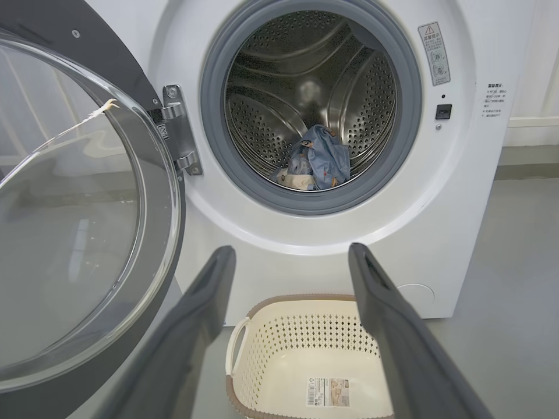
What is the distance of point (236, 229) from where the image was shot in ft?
1.691

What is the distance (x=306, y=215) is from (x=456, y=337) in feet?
1.332

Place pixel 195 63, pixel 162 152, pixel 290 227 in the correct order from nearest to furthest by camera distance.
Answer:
pixel 162 152, pixel 195 63, pixel 290 227

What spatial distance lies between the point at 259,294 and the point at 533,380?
0.523 meters

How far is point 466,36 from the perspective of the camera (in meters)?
0.329

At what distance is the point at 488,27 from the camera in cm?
31.8

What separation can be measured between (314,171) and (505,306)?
0.532 meters

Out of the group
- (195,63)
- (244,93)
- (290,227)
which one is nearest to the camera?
(195,63)

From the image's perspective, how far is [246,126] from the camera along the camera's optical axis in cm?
66.5

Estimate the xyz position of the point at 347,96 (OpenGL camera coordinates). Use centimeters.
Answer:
(16.2, 26.8, -65.6)

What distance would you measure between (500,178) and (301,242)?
1.133 m

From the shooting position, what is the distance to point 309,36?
0.584m

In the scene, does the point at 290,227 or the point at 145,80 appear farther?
the point at 290,227

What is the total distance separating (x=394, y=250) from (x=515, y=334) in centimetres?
33.3

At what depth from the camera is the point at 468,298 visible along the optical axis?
63.7 centimetres

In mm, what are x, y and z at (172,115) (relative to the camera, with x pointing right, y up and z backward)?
(-149, 131, -401)

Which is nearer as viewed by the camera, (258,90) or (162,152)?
(162,152)

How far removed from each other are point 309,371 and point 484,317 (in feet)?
1.306

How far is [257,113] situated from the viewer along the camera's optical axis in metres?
0.680

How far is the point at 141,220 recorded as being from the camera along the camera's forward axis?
34.4 cm

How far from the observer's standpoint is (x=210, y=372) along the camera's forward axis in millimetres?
570

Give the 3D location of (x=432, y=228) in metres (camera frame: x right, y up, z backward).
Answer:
(0.262, -0.033, -0.468)

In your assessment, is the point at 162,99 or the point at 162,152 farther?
the point at 162,99
